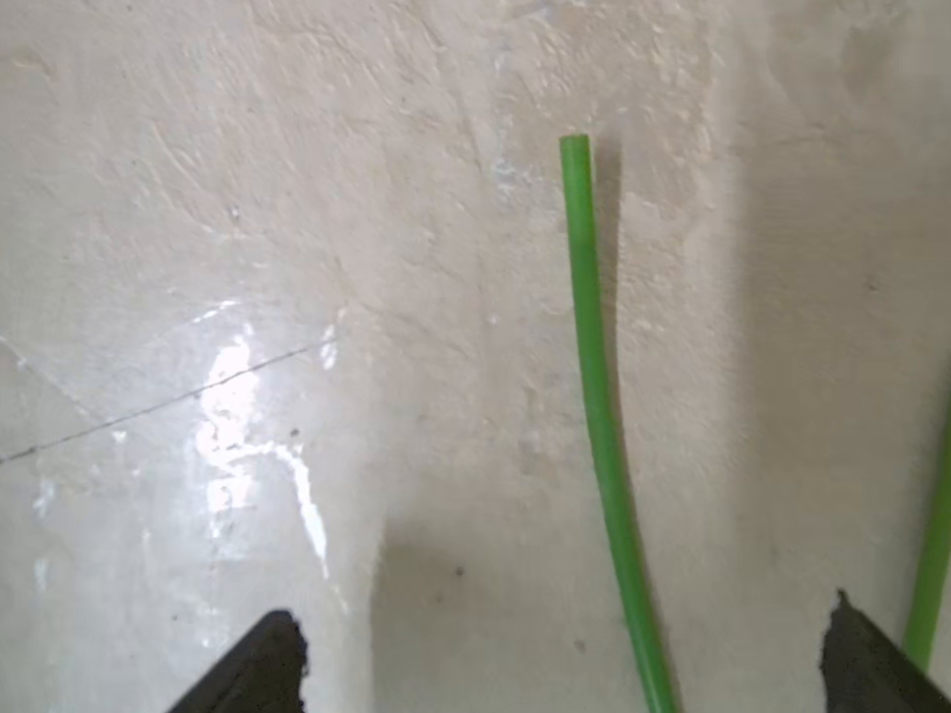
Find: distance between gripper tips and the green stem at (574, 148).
7.9 cm.

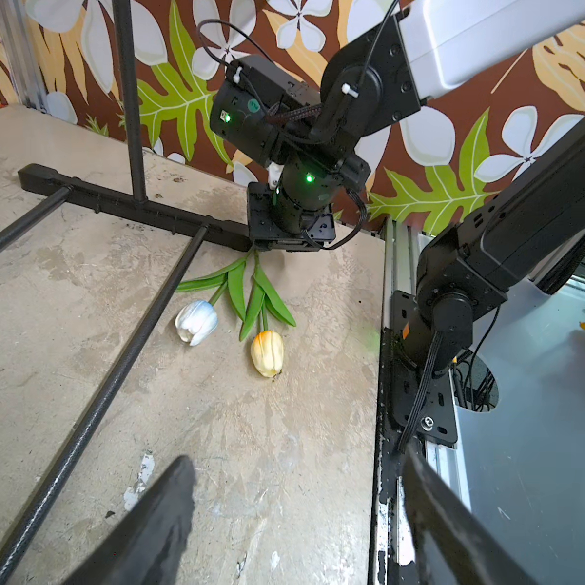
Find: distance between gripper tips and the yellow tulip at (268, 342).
24.2 cm.

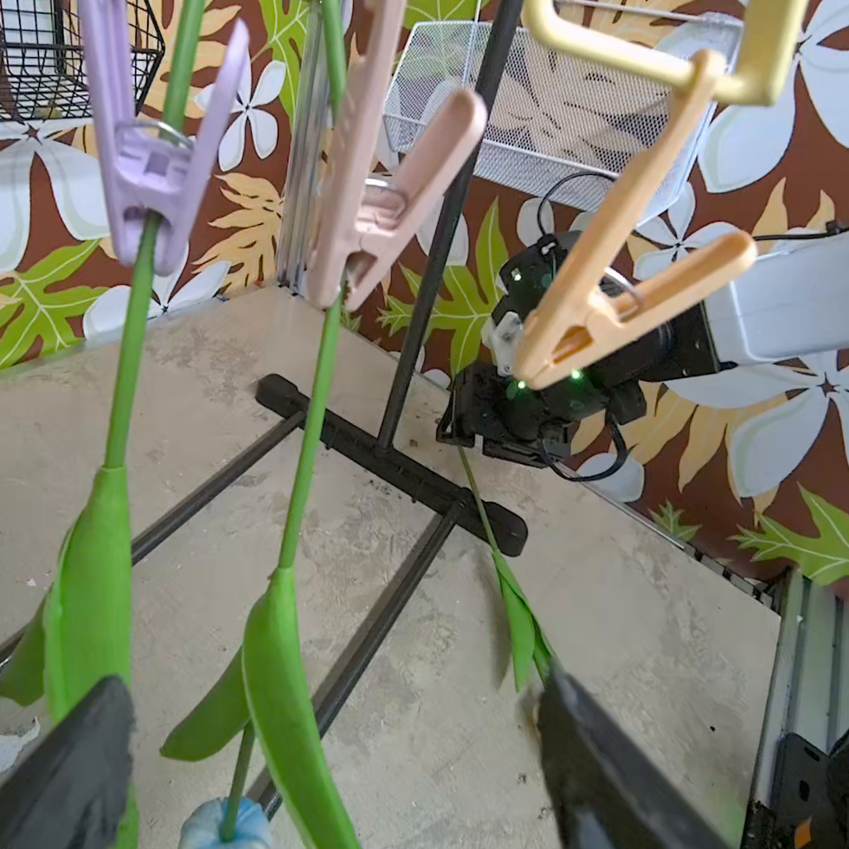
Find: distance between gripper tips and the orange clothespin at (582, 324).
10.5 cm.

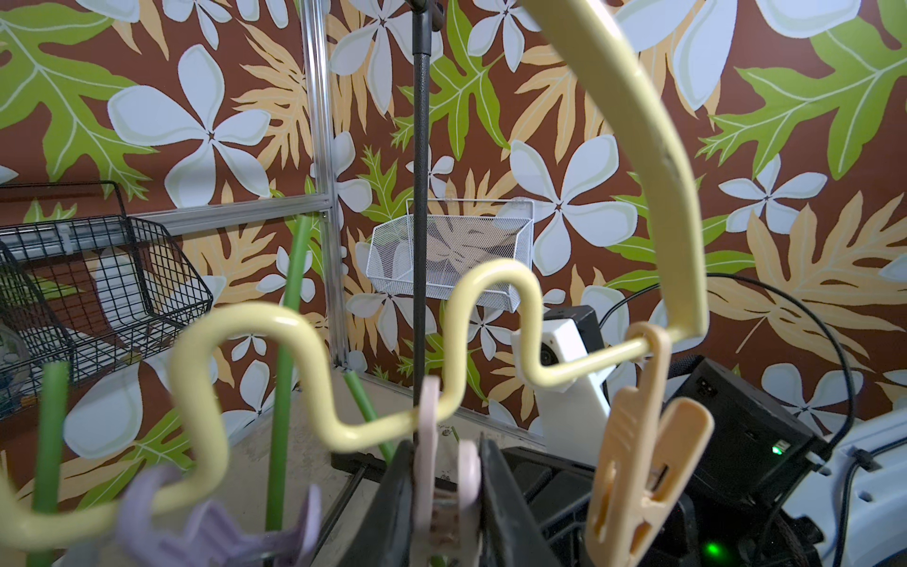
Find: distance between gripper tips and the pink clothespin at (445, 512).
1.7 cm.

